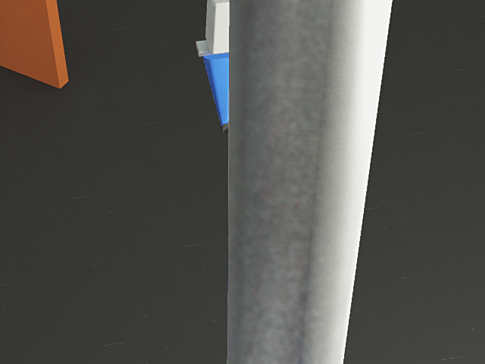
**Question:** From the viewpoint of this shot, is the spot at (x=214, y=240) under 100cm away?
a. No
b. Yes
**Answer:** a

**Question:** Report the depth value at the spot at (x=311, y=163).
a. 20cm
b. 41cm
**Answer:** b

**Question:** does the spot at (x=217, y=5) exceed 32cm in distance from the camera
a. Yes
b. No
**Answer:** a

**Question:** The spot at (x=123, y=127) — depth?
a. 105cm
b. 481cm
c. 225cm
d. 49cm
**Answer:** c

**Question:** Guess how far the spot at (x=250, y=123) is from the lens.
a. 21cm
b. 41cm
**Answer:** b

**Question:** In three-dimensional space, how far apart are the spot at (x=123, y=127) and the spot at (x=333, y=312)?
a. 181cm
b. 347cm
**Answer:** a

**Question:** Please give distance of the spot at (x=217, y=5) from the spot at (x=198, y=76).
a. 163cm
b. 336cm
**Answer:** a

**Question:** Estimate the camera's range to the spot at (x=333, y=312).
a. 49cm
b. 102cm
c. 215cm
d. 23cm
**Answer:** a

